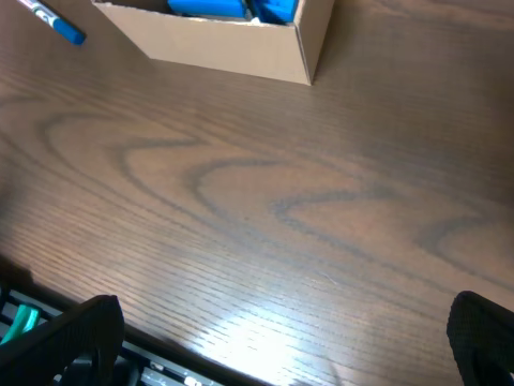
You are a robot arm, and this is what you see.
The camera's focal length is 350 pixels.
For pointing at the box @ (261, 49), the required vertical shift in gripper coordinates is up.
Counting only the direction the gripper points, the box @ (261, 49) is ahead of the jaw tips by 256 millimetres.
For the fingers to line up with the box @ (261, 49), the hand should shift 19 millimetres left.
